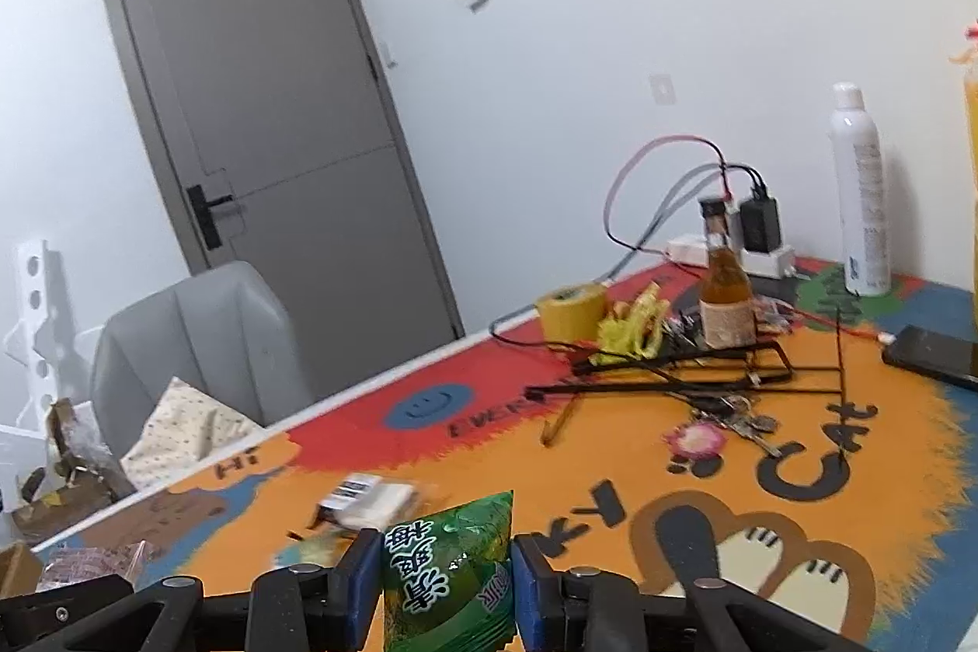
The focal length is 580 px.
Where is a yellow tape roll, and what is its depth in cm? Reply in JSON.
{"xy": [572, 311], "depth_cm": 59.4}
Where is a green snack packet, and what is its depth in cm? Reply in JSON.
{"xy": [447, 563], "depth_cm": 12.5}
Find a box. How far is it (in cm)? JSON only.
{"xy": [12, 570], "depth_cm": 31.0}
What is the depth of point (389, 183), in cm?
201.5
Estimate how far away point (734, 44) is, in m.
0.64
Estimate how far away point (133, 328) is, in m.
1.10
